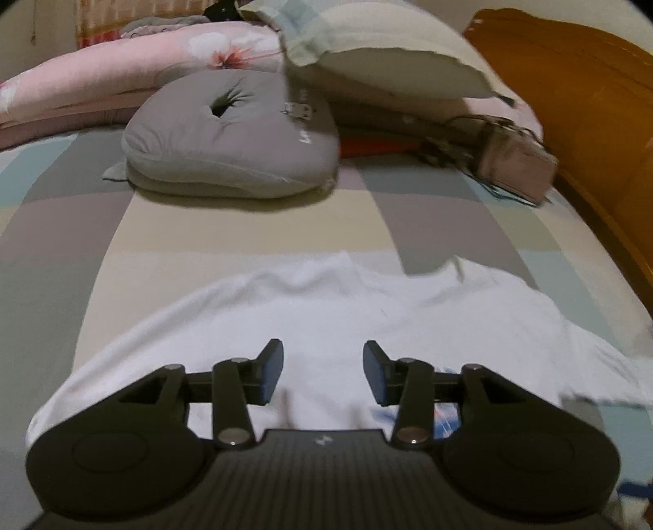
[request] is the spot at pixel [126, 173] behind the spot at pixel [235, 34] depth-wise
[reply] No
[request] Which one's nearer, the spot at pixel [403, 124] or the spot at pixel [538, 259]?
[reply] The spot at pixel [538, 259]
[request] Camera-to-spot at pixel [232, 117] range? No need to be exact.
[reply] 38 cm
